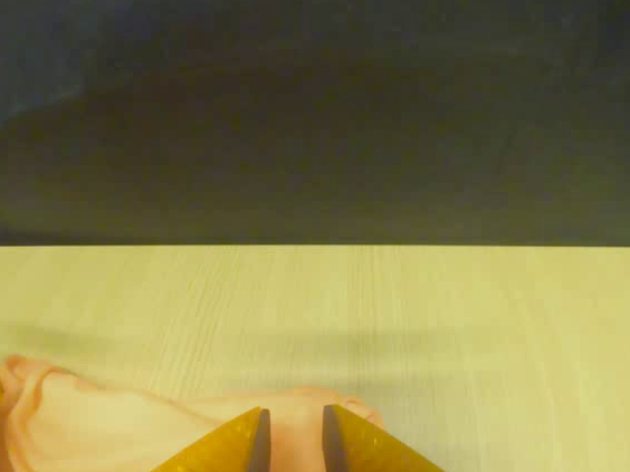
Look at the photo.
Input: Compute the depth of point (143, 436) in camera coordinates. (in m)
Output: About 0.161m.
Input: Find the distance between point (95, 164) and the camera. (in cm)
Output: Somewhere near 24.7cm.
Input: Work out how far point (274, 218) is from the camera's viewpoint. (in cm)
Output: Close to 28.9cm.
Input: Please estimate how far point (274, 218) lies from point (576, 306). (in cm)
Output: Best guess: 26.7cm.
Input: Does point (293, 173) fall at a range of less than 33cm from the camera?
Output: yes
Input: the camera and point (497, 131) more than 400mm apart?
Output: no
